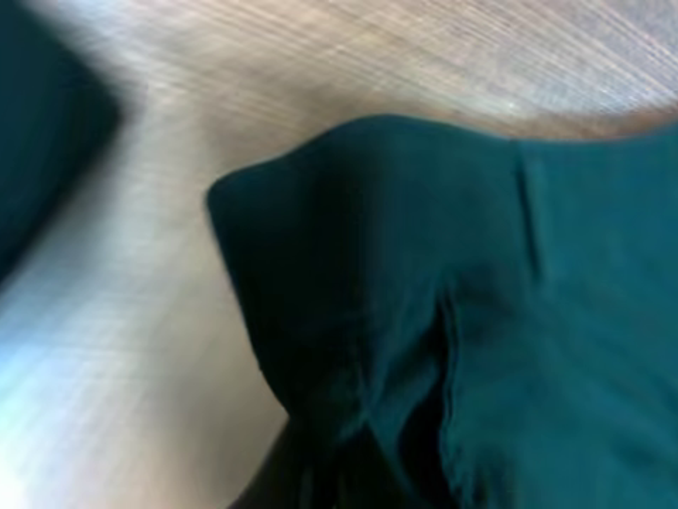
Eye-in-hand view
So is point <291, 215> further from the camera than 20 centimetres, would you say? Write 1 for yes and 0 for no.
0
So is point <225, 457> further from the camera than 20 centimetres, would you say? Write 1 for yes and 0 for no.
0
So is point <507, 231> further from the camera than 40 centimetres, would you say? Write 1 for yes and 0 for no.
0
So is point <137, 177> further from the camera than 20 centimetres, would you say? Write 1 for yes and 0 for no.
0
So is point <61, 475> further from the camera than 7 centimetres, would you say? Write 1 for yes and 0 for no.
1
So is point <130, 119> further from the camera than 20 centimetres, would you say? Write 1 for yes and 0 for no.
0
